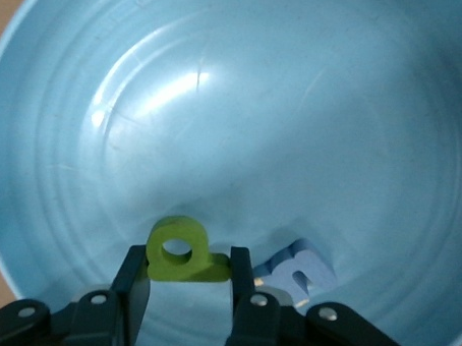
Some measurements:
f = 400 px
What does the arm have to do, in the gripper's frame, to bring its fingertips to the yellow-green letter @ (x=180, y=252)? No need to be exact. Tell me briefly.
Move the gripper 0 centimetres left, 1 centimetre up and 0 centimetres forward.
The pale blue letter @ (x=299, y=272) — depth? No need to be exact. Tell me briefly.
17 centimetres.
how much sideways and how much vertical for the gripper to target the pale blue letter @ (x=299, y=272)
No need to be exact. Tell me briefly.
That's 5 centimetres right and 0 centimetres up.
